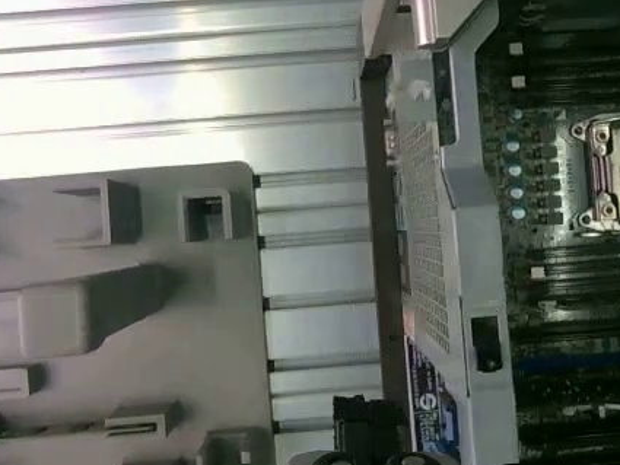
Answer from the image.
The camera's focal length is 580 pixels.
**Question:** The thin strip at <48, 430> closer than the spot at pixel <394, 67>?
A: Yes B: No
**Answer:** B: No

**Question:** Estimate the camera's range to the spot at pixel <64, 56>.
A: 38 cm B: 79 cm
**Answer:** A: 38 cm

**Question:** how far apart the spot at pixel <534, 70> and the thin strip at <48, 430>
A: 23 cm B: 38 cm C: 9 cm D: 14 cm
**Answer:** B: 38 cm

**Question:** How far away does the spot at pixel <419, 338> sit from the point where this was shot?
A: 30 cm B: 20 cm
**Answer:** A: 30 cm

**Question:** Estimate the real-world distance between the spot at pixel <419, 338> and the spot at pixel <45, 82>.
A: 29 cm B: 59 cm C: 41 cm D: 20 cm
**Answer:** A: 29 cm

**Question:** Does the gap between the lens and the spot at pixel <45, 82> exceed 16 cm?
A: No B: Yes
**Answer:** B: Yes

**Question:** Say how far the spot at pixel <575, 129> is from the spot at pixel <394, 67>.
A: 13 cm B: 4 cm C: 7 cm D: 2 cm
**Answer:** A: 13 cm

